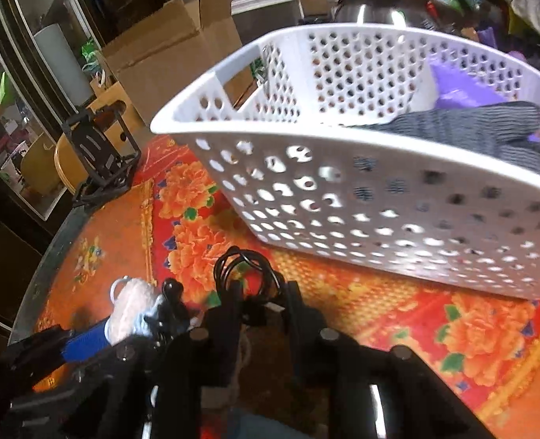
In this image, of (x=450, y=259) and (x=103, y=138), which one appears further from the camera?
(x=103, y=138)

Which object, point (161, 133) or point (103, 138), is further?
point (103, 138)

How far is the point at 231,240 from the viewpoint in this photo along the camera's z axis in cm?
21.0

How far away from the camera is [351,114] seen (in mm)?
252

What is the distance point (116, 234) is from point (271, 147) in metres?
0.265

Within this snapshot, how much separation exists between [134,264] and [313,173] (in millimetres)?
219

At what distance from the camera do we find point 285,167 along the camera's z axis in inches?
3.54

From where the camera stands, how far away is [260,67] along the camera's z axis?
18.2 centimetres

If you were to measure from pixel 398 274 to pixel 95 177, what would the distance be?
35.7cm

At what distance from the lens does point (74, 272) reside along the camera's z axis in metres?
0.241

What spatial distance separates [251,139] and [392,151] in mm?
47

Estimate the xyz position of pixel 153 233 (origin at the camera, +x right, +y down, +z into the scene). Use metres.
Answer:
(-0.127, 0.014, 0.242)

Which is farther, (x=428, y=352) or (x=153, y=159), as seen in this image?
(x=153, y=159)

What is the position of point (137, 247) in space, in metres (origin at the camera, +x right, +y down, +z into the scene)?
(-0.144, 0.030, 0.235)

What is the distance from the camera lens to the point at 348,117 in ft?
0.838

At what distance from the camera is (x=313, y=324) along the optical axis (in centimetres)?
8.8

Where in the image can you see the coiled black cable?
(245,269)

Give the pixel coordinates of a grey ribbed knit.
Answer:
(462, 131)

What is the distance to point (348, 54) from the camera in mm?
201
